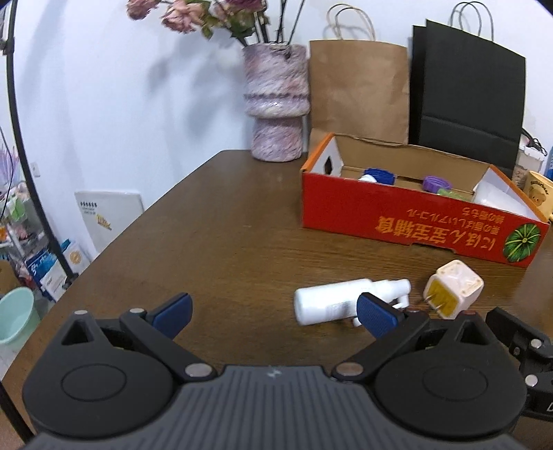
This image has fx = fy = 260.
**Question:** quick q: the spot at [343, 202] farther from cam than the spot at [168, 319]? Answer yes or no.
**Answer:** Yes

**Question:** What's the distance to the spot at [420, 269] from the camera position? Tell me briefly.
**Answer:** Maybe 23.9 cm.

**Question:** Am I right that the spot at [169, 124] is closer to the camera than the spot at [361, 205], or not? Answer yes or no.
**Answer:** No

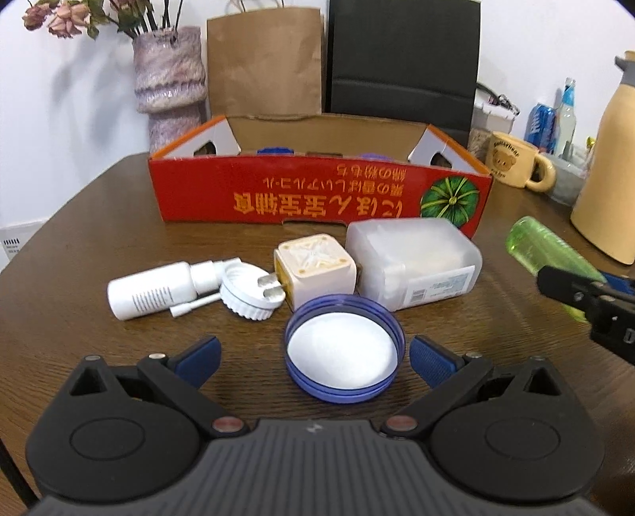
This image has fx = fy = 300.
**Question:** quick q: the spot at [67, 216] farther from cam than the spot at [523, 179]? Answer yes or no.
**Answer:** No

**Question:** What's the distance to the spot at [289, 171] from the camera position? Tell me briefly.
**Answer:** Maybe 24.3 cm.

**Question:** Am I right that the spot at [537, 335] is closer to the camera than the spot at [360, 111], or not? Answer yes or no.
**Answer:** Yes

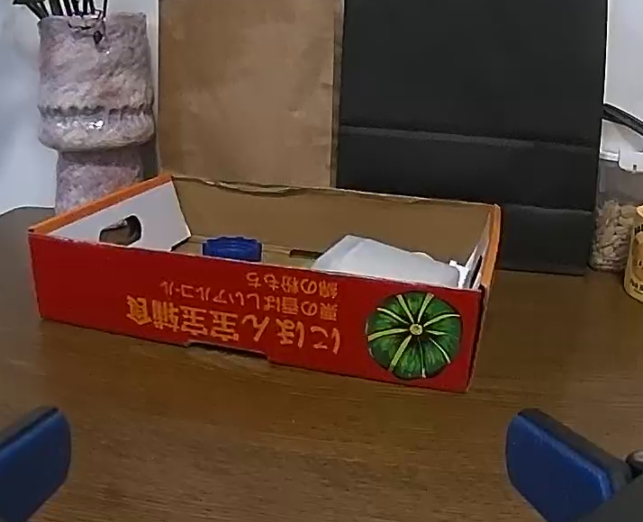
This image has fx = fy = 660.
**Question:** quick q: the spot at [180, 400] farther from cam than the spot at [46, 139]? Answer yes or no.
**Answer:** No

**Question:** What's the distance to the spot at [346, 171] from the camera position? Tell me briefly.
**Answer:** Maybe 65.3 cm.

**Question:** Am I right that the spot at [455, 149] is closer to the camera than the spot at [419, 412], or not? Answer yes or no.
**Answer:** No

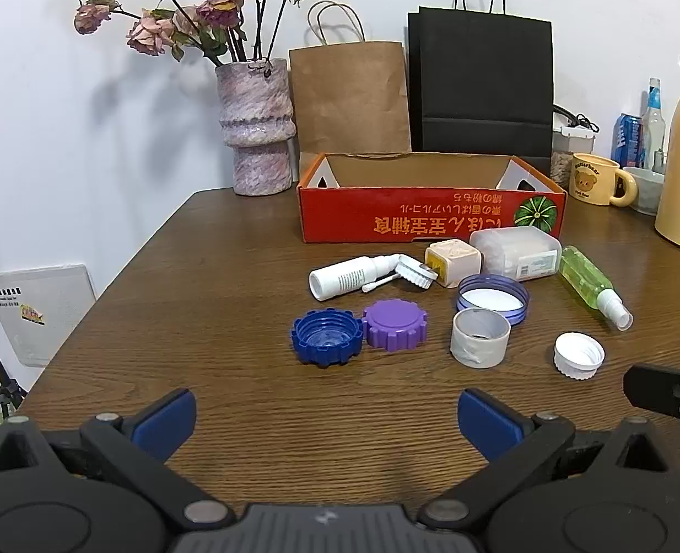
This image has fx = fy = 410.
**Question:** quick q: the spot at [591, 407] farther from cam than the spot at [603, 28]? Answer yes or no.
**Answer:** No

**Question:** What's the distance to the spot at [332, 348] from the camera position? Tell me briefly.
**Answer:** Maybe 28.9 cm.

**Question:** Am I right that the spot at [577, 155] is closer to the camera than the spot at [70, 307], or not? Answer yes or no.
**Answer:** Yes

